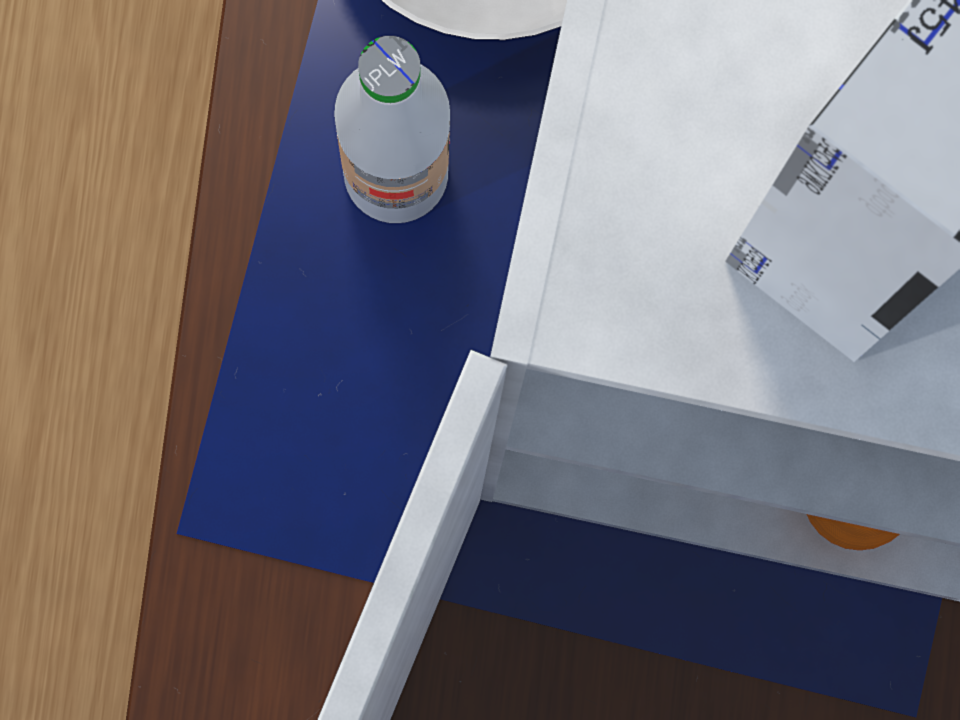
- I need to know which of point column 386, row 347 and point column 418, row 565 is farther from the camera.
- point column 386, row 347
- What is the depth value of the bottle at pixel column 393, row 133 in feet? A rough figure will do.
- 4 ft
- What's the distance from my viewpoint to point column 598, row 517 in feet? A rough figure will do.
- 5 ft
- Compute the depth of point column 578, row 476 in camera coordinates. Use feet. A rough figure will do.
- 5 ft
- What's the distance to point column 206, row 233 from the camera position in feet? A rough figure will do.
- 5 ft
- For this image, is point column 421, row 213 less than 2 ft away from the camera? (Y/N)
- N
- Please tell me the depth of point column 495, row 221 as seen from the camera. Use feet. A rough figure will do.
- 5 ft
